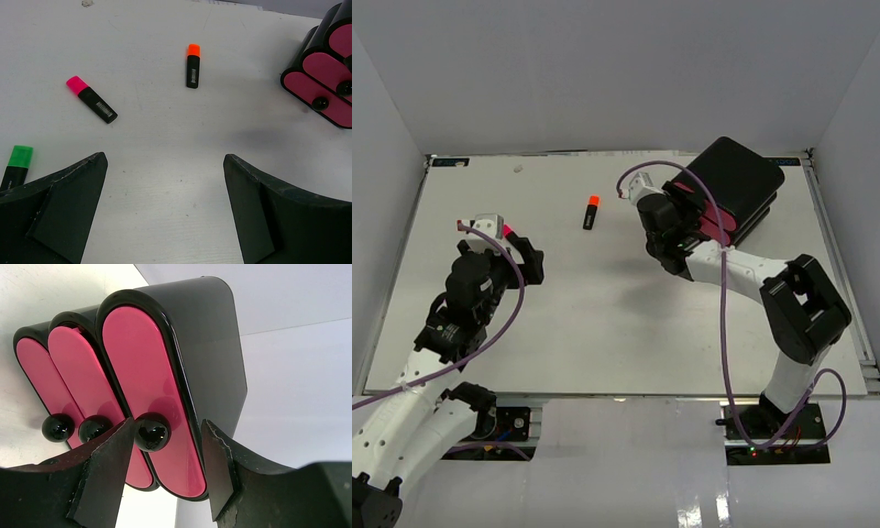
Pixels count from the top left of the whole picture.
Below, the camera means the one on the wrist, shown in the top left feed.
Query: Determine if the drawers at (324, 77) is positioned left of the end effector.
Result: no
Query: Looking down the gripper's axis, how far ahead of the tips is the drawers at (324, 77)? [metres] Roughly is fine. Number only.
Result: 0.27
